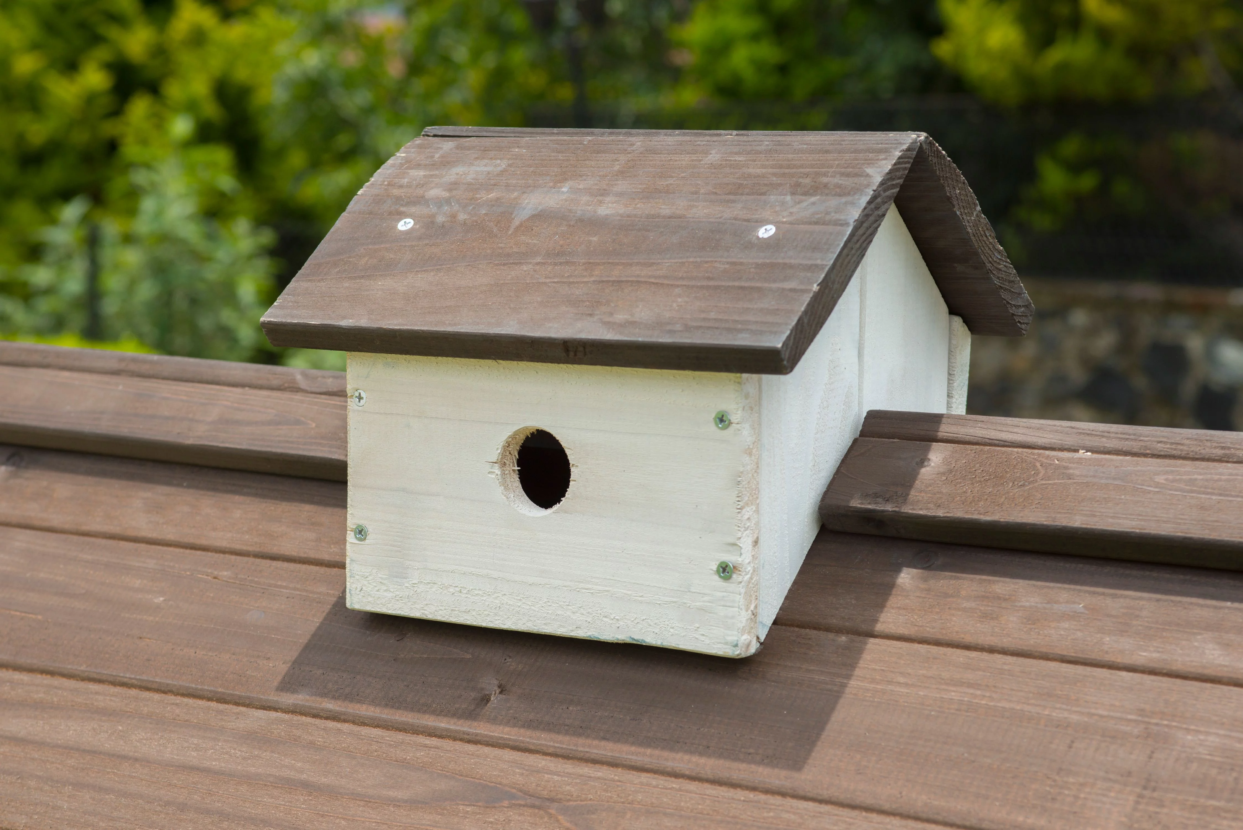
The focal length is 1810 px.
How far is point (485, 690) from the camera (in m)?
0.624
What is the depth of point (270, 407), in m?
0.751
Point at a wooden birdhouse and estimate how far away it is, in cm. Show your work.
Pixel: (630, 363)
Edges: (351, 451), (997, 245)
Apparent span = sqrt((997 - 351)**2 + (451 - 245)**2) = 678 px
True span ~ 23.6 cm
Depth = focal length * true span / apparent span = 1810 * 23.6 / 678 = 63.0 cm
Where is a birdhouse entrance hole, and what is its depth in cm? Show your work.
Pixel: (535, 471)
Edges: (528, 427), (538, 514)
Apparent span = sqrt((538 - 528)**2 + (514 - 427)**2) = 88 px
True span ~ 3.6 cm
Depth = focal length * true span / apparent span = 1810 * 3.6 / 88 = 74.0 cm
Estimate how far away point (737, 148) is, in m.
0.651
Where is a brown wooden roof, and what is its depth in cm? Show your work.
Pixel: (636, 245)
Edges: (301, 270), (985, 227)
Apparent span = sqrt((985 - 301)**2 + (270 - 227)**2) = 685 px
True span ~ 23.7 cm
Depth = focal length * true span / apparent span = 1810 * 23.7 / 685 = 62.6 cm
